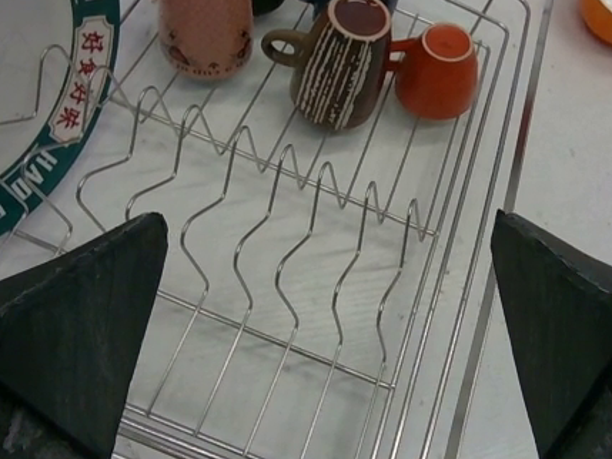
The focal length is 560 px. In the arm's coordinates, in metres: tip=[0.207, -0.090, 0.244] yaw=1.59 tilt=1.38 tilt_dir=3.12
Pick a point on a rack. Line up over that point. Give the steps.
Rack: at (298, 328)
Going straight down, the gripper lands at: (259, 388)
Error right in the picture ≈ 0.022 m
Error up in the picture ≈ 0.038 m
Picture right, in the arm's axes = (cos(yaw), sin(yaw)) = (cos(1.59), sin(1.59)) = (-0.019, 1.000)
Picture up, in the arm's axes = (-sin(yaw), cos(yaw)) = (-1.000, -0.019)
Move = error right × picture right + error up × picture up = 0.022 × (-0.019, 1.000) + 0.038 × (-1.000, -0.019) = (-0.038, 0.021) m
Goal = tip + move = (0.207, -0.090) + (-0.038, 0.021) = (0.169, -0.069) m
Distance to move = √((-0.038)² + 0.021²) = 0.043 m
Lined up to begin with (within 0.02 m)? 0.043 ≥ 0.02, so no
